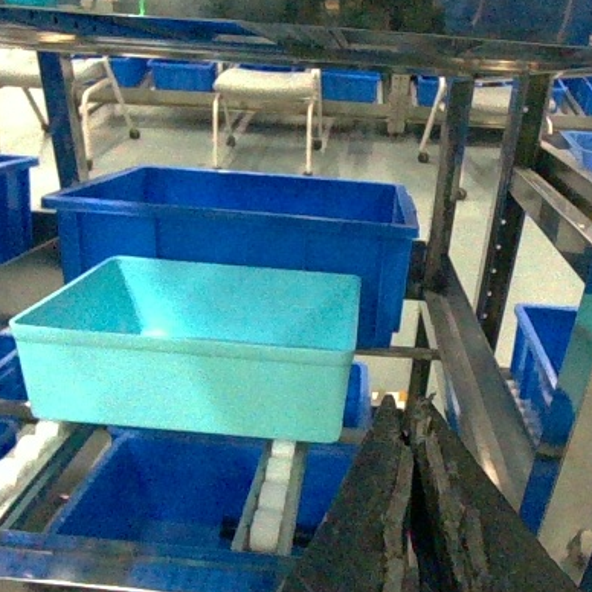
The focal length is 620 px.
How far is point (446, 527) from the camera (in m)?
0.079
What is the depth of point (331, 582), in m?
0.063
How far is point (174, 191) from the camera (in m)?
1.129
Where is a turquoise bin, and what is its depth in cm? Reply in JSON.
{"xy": [116, 370], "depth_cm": 57.9}
